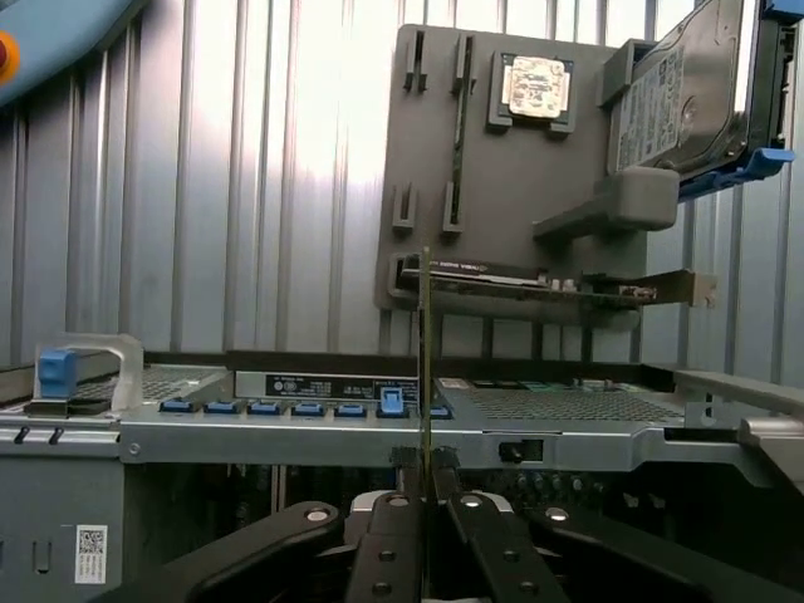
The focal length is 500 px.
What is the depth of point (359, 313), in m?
0.38
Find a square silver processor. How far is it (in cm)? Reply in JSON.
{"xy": [540, 82], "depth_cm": 36.2}
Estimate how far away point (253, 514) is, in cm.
36.0
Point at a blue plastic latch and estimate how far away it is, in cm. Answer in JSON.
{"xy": [57, 363], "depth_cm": 21.3}
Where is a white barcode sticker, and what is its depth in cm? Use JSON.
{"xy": [91, 537], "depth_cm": 21.4}
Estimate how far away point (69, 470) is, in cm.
21.2
